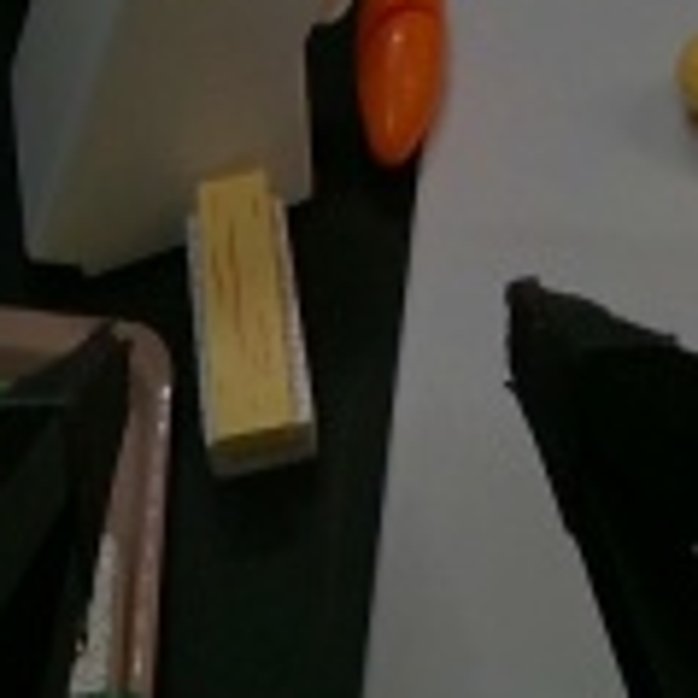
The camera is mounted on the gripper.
Find the orange vegetable. Give the pixel, then the depth in centimetres.
=> (401, 49), 34.4 centimetres
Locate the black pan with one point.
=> not in frame
Give a pixel on the tray, and its distance along the optical axis in centimetres.
=> (149, 478), 30.3 centimetres
Depth of the spot at pixel (466, 378) from the viewer? Answer in centimetres. Just the number.
=> 32.5
Where in the image can you see a yellow stick?
=> (249, 313)
distance camera the spot at pixel (354, 413)
Answer in centimetres. Just the number.
=> 32.2
